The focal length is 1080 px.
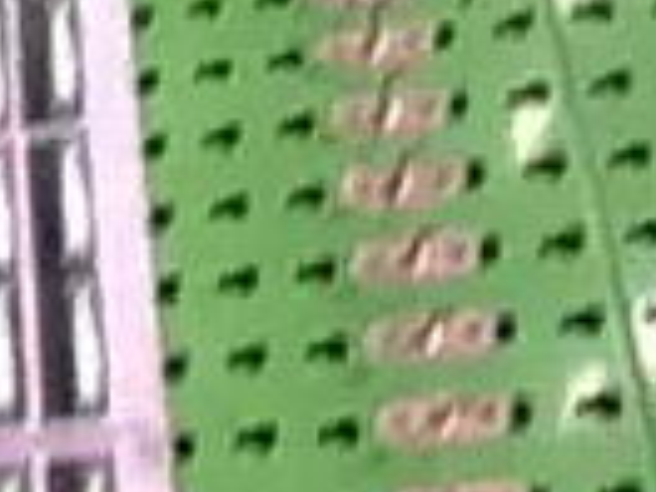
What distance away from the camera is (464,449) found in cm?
67.1

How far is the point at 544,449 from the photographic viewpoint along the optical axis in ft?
2.204

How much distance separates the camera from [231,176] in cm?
71.6

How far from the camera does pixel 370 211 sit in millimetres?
709

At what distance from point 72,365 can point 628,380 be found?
33.3 centimetres

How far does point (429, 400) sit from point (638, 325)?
0.128 metres

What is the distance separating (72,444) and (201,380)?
0.169 meters

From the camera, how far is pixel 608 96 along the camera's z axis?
0.729m

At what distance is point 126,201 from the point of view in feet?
2.088

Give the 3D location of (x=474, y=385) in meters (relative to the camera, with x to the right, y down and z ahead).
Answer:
(0.082, 0.082, 0.681)

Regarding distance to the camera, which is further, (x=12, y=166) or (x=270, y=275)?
(x=270, y=275)

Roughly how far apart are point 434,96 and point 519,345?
16.7 cm

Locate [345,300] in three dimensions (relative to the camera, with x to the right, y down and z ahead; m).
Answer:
(0.007, 0.034, 0.695)

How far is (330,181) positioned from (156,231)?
118 millimetres

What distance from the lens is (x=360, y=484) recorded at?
66.6 cm

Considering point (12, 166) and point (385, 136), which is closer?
point (12, 166)

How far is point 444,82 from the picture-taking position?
73.1 cm

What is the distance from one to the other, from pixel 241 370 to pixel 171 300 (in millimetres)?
63

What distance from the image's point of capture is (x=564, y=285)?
69.7 centimetres

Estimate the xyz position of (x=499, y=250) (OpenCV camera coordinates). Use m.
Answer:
(0.100, 0.002, 0.705)
